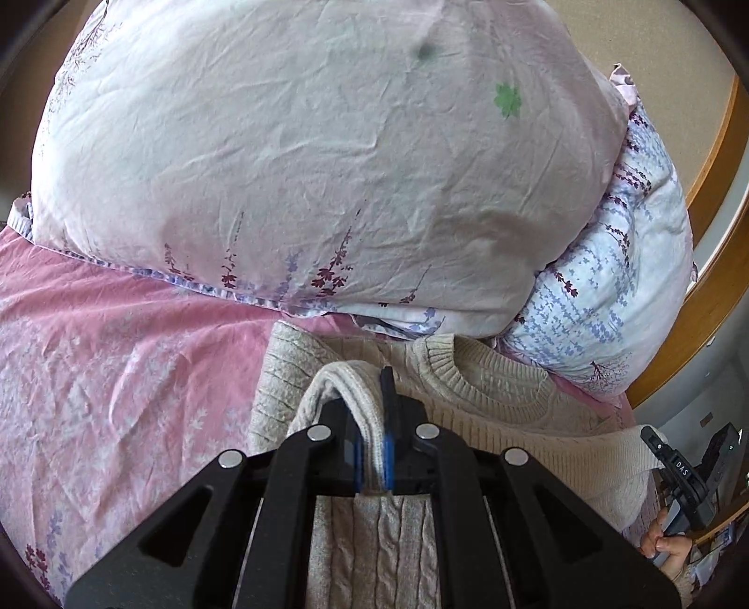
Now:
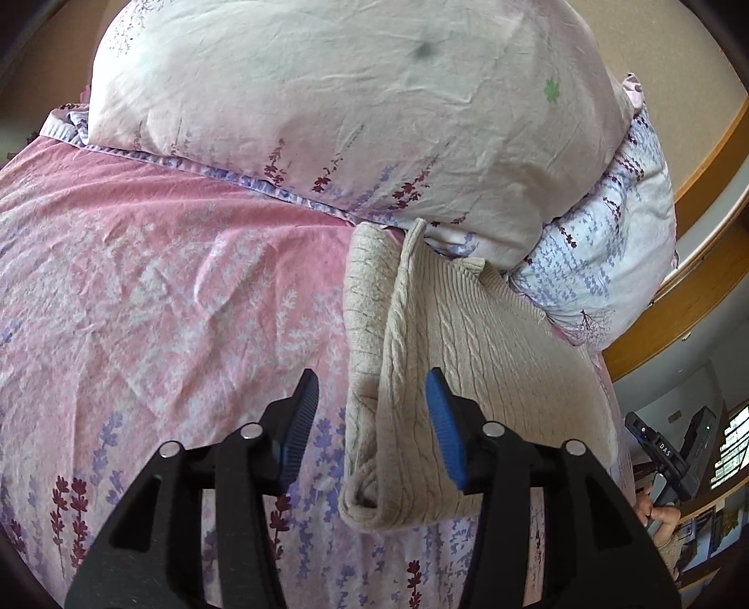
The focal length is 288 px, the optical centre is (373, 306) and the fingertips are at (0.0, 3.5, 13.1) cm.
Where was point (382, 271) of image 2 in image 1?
[294, 382]
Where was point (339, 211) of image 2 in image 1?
[269, 301]
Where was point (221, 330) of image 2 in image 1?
[130, 453]
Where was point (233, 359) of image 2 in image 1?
[140, 482]
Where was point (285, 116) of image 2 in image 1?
[160, 219]
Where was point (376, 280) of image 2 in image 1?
[285, 396]
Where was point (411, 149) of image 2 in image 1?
[312, 228]
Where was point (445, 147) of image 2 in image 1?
[357, 216]
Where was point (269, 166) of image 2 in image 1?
[171, 269]
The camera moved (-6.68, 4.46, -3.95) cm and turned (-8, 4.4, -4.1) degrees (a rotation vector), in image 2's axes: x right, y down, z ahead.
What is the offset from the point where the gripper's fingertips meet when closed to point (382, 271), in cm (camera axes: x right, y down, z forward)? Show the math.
Same point in image 1: (294, 382)
Lens distortion: small
With the camera's turn undone = (294, 382) rotated by (8, -4.4, 4.1) degrees = (268, 335)
Shift in x = 268 - 382 = -114 px
Pixels from centre = 268 - 373 = -105 px
Depth = (focal length * move right - pixels from centre * move ahead) / shift = (288 * (-6.68) - (-105) * (-3.95)) / (-114) = (-1923.84 - 414.75) / (-114) = -2338.59 / (-114) = 20.5 cm
Right of the camera = (x - centre x) * depth / focal length = (382 - 373) * 20.5 / 288 = 0.6 cm
Down from the camera = (y - centre y) * depth / focal length = (271 - 306) * 20.5 / 288 = -2.5 cm
From the fingertips = (right, down, depth) - fingertips = (0.6, -2.5, 20.5) - (0.0, 3.5, 13.1) = (0.6, -6.0, 7.4) cm
Between the fingers? no
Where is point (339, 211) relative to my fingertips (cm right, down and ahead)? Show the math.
Same point in image 1: (269, 301)
Lens distortion: small
With the camera's turn undone = (269, 301) rotated by (8, -4.4, 4.1) degrees = (244, 251)
Shift in x = 244 - 339 = -95 px
Pixels from centre = 244 - 373 = -129 px
Depth = (focal length * move right - pixels from centre * move ahead) / shift = (288 * (-6.68) - (-129) * (-3.95)) / (-95) = (-1923.84 - 509.55) / (-95) = -2433.39 / (-95) = 25.6 cm
Right of the camera ≈ -3.1 cm
Down from the camera ≈ -8.8 cm
From the fingertips = (right, down, depth) - fingertips = (-3.1, -8.8, 25.6) - (0.0, 3.5, 13.1) = (-3.1, -12.3, 12.5) cm
Between the fingers? no
